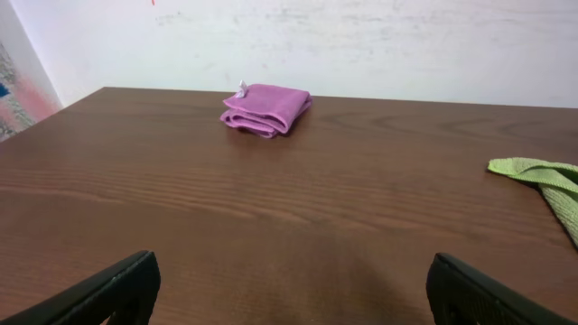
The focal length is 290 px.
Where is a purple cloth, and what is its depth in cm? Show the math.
Pixel: (264, 112)
Edges: (226, 104), (297, 116)
Size in the image = √((297 - 226)² + (116 - 104)²) = 72 px
Physical size ≈ 11.6 cm
Depth = focal length × physical size / size in the image = 290 × 11.6 / 72 = 46.7 cm
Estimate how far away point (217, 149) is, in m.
0.450
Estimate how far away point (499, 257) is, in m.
0.280
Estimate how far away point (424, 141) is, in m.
0.458
